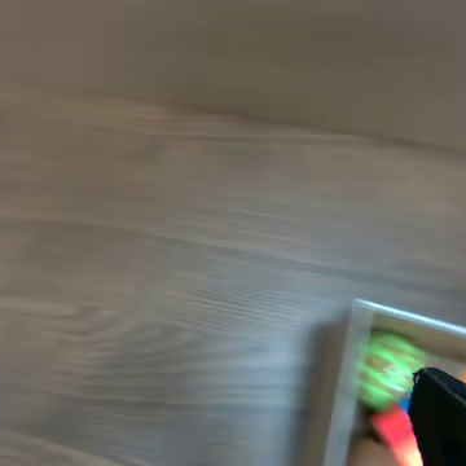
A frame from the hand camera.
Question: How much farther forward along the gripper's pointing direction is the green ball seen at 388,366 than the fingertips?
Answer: Looks like 18.3 centimeters.

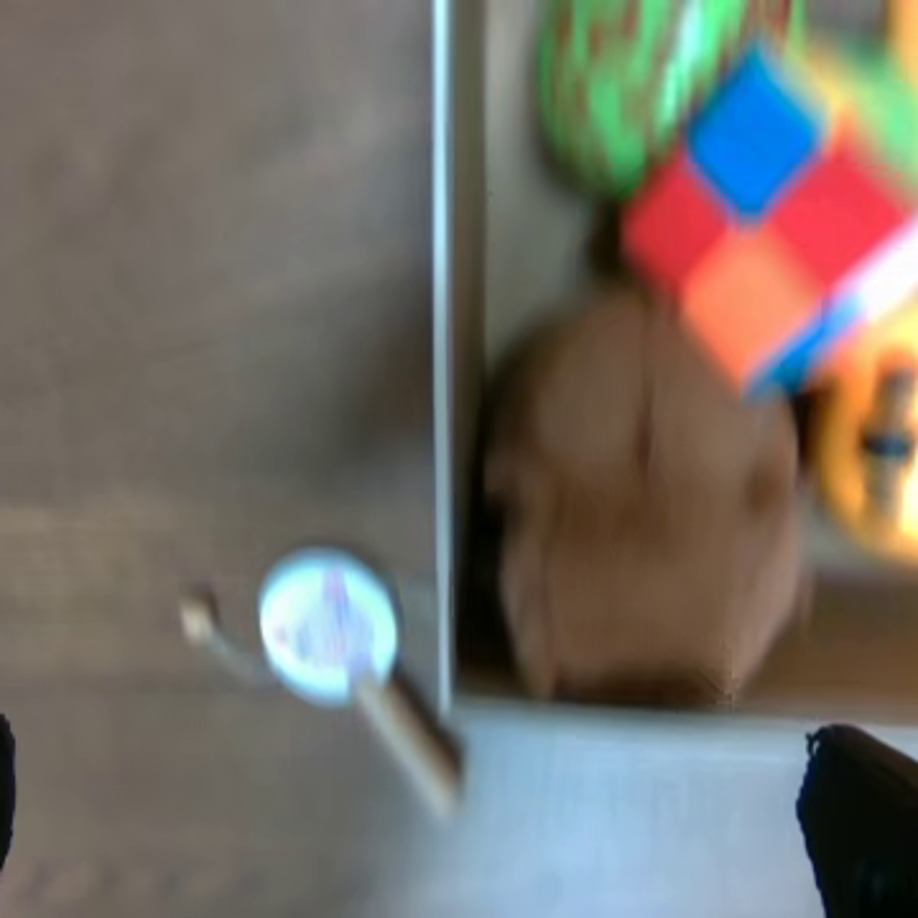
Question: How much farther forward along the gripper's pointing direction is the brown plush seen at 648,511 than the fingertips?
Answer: Looks like 7.5 centimeters.

